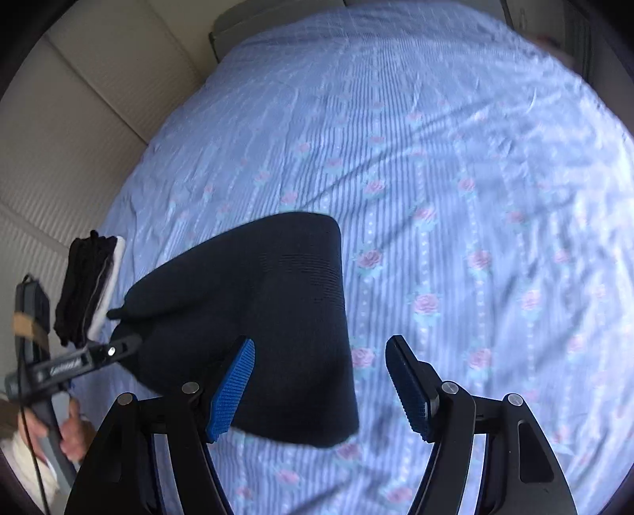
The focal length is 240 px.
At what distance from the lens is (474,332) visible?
17.5cm

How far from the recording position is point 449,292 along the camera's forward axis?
193 mm

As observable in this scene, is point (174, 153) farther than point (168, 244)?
Yes

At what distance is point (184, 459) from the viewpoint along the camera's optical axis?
0.137ft

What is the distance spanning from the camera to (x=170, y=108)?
4.231 feet

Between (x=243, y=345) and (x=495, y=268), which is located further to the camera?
(x=495, y=268)

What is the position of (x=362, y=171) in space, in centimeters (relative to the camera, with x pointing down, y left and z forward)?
(-12.2, -5.3, 27.5)

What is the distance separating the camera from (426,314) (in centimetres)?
19.4

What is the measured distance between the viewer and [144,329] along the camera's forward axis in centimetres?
17.7

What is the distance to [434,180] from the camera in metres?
0.238

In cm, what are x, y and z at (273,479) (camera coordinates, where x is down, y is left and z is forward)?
(21.4, 4.7, 18.2)

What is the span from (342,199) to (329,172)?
52mm

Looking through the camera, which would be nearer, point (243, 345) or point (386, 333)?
point (243, 345)

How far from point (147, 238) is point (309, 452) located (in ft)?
1.511

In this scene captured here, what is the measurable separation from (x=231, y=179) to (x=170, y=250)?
15.5 cm

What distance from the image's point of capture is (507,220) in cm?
19.4

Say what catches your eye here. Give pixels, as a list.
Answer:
- pants (258, 317)

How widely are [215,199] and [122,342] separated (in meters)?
0.271
